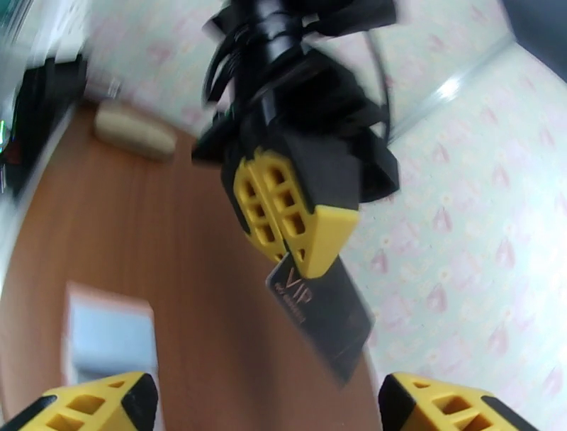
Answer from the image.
<question>Is the black card at (322, 311) more remote from the camera than the spot at pixel (443, 334)?</question>
<answer>no</answer>
<question>Is the spot at pixel (38, 327) more remote from the camera than the spot at pixel (95, 193)?</question>
<answer>no</answer>
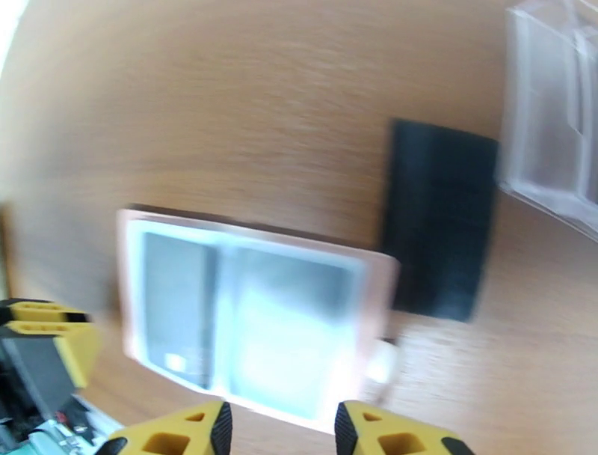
<question>Is the spot at pixel (138, 354) more remote from the camera than the spot at pixel (402, 60)?</question>
<answer>yes</answer>
<question>Is the spot at pixel (128, 162) more remote from the camera than the spot at pixel (291, 188)?</question>
<answer>yes</answer>
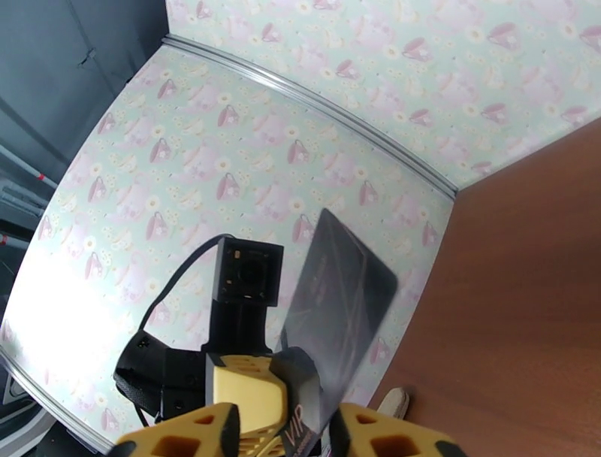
<question>Is the dark credit card at (341, 301) more remote from the camera than the spot at pixel (220, 161)?</question>
<answer>no</answer>
<question>Is the spot at pixel (285, 252) more remote from the camera than the spot at pixel (282, 372)?</question>
<answer>yes</answer>
